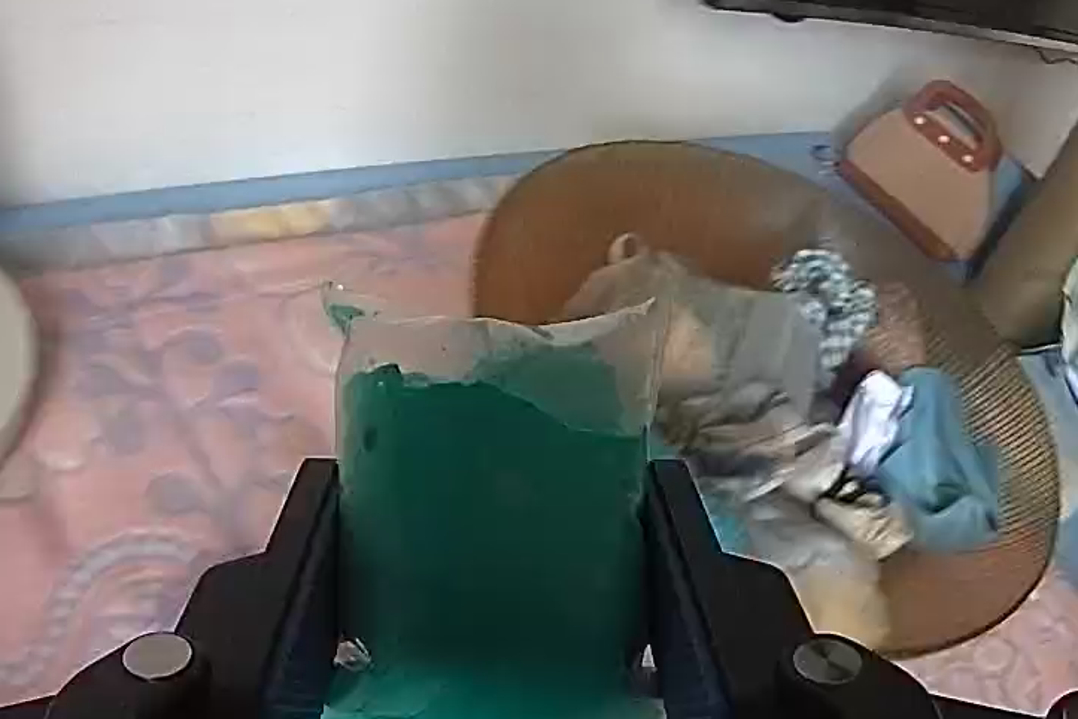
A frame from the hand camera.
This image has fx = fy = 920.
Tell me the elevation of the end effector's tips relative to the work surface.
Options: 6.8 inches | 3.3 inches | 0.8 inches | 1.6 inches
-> 6.8 inches
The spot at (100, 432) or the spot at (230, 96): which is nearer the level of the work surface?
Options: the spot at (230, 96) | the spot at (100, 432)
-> the spot at (100, 432)
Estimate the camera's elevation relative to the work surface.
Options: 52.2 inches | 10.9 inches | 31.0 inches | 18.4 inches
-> 10.9 inches
